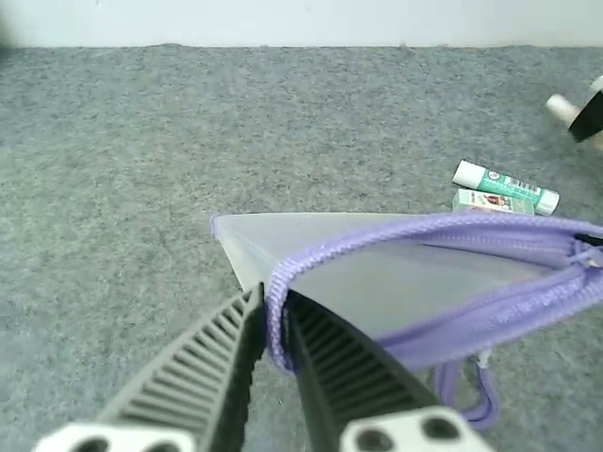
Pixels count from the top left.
Operator: For this image, determine the depth of the spot at pixel x=485, y=113.
Robot: Approx. 17.2 inches.
Operator: Camera distance of the spot at pixel x=249, y=94?
Robot: Approx. 17.4 inches.
Operator: What's the depth of the spot at pixel x=379, y=436 in this frame?
Robot: Approx. 2.8 inches.
Operator: How far is the spot at pixel x=387, y=404 from me, looking through this camera?
Robot: Approx. 3.2 inches.
